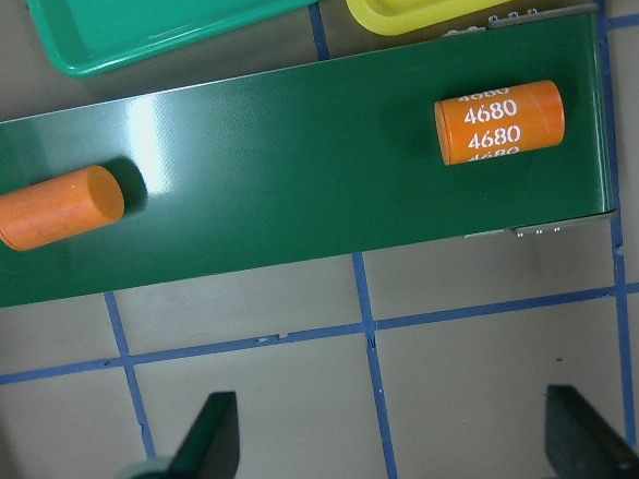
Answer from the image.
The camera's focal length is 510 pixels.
what is distance of the shallow green plastic tray at pixel (107, 12) to the camera
17.4 in
what is distance of the orange cylinder at pixel (69, 205) to the camera
14.8 in
In which lateral direction, left or right, does the orange cylinder at pixel (69, 205) sit relative to the gripper?
Left
what in-plane offset gets the end effector aligned with the shallow green plastic tray at pixel (107, 12) in the wrist cam view
Left 8.9 in; up 8.0 in
